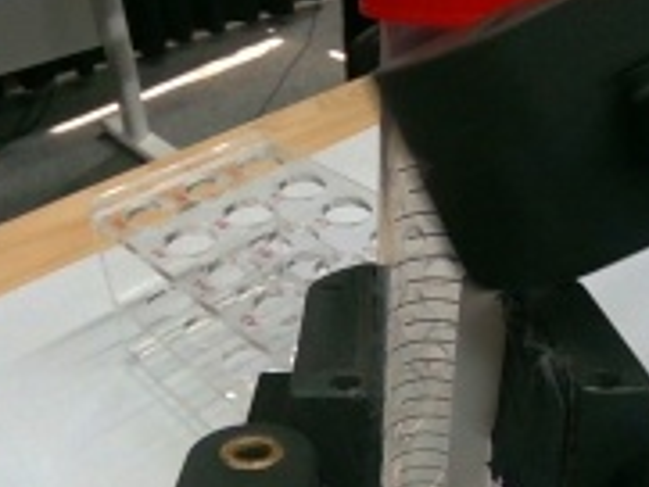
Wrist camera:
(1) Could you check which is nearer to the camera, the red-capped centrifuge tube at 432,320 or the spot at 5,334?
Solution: It looks like the red-capped centrifuge tube at 432,320 is nearer.
